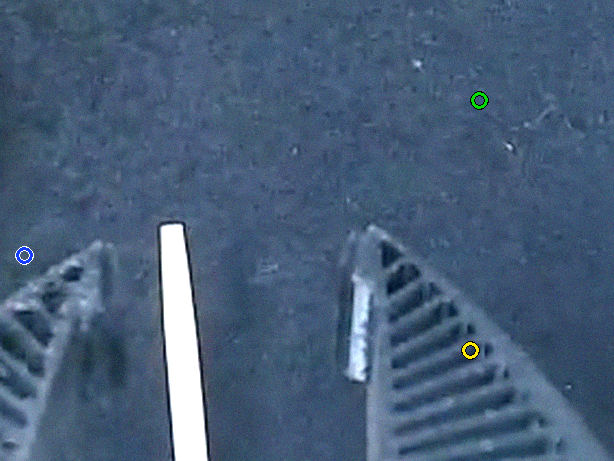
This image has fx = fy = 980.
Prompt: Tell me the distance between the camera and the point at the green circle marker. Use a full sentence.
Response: The image puts the point at the green circle marker at a depth of 224 millimeters.

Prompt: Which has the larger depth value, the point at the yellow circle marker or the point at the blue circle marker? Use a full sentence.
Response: Of the point at the yellow circle marker and the point at the blue circle marker, the more remote from the camera is the point at the blue circle marker.

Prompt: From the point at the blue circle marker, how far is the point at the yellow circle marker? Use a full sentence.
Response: distance from the point at the blue circle marker to the point at the yellow circle marker is roughly 112 millimeters

